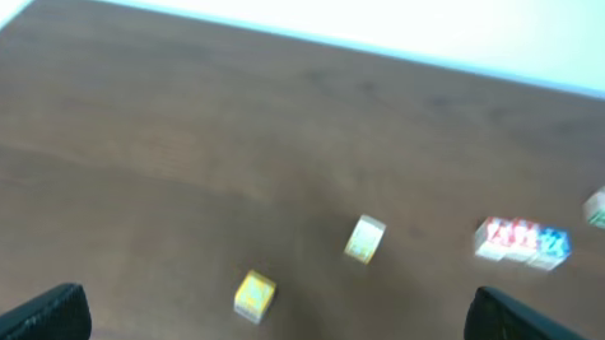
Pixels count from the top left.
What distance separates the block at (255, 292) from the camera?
15.9 inches, roughly.
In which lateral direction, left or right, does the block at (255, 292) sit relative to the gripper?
Going by the photo, left.
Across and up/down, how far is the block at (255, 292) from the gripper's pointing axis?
The gripper should go 0.7 inches to the left and 8.7 inches down.
